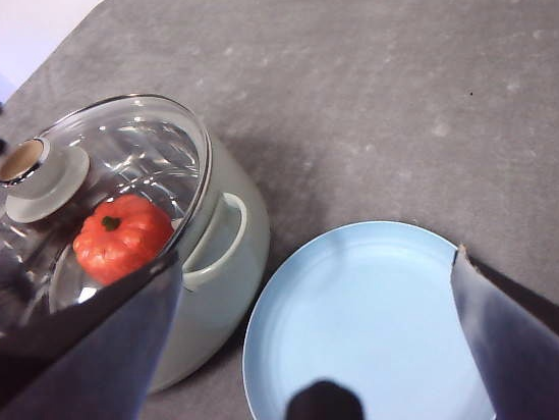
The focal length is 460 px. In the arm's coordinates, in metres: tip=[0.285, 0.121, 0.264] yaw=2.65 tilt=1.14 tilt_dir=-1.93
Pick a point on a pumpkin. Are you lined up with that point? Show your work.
Pumpkin: at (127, 230)
Going straight down, the gripper lands: below the image
Offset right in the image ≈ -0.200 m
Offset up in the image ≈ 0.151 m
Image right, in the arm's axes = (cos(yaw), sin(yaw)) = (cos(2.65), sin(2.65)) = (-0.882, 0.472)
Image up, in the arm's axes = (-sin(yaw), cos(yaw)) = (-0.472, -0.882)
Move = offset right × image right + offset up × image up = -0.200 × (-0.882, 0.472) + 0.151 × (-0.472, -0.882) = (0.105, -0.228) m
New position = tip + move = (0.285, 0.121) + (0.105, -0.228) = (0.390, -0.107) m
Length of the move = √(0.105² + (-0.228)²) = 0.251 m
Lined up (within 0.02 m)? 0.251 ≥ 0.02, so no
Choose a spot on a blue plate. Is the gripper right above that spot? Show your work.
Blue plate: at (355, 313)
Going straight down, the gripper lands: below the image
Offset right in the image ≈ -0.033 m
Offset up in the image ≈ 0.105 m
Image right, in the arm's axes = (cos(yaw), sin(yaw)) = (cos(2.65), sin(2.65)) = (-0.882, 0.472)
Image up, in the arm's axes = (-sin(yaw), cos(yaw)) = (-0.472, -0.882)
Move = offset right × image right + offset up × image up = -0.033 × (-0.882, 0.472) + 0.105 × (-0.472, -0.882) = (-0.020, -0.108) m
New position = tip + move = (0.285, 0.121) + (-0.020, -0.108) = (0.265, 0.013) m
Length of the move = √((-0.020)² + (-0.108)²) = 0.110 m
Lined up (within 0.02 m)? 0.110 ≥ 0.02, so no
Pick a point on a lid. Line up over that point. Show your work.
Lid: at (141, 145)
Going straight down, the gripper lands: below the image
Offset right in the image ≈ -0.220 m
Offset up in the image ≈ 0.259 m
Image right, in the arm's axes = (cos(yaw), sin(yaw)) = (cos(2.65), sin(2.65)) = (-0.882, 0.472)
Image up, in the arm's axes = (-sin(yaw), cos(yaw)) = (-0.472, -0.882)
Move = offset right × image right + offset up × image up = -0.220 × (-0.882, 0.472) + 0.259 × (-0.472, -0.882) = (0.072, -0.332) m
New position = tip + move = (0.285, 0.121) + (0.072, -0.332) = (0.357, -0.211) m
Length of the move = √(0.072² + (-0.332)²) = 0.340 m
Lined up before moving (within 0.02 m)? 0.340 ≥ 0.02, so no
